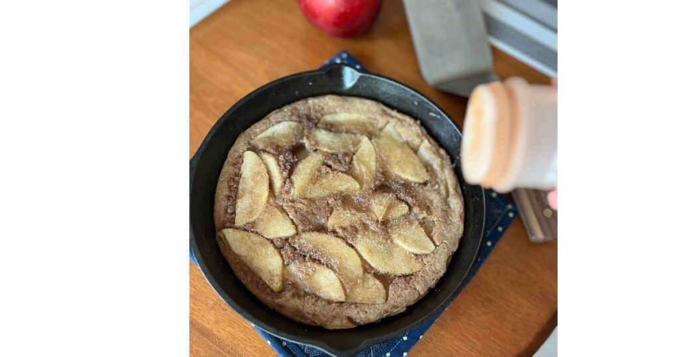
I'd like the distance from the camera to the black skillet rim.
56.5 cm.

From the camera, how far is the golden brown crust?
62.8 cm.

the apple slice at (252, 189) further than 200 cm from cam
Nope.

Give the depth of the point at (360, 179) relative to the camera.
64.3 cm.

Need to know if the point at (514, 154) is further from the camera than the point at (523, 234).
Nope.

is the point at (548, 107) closer than 100 cm to the camera
Yep.

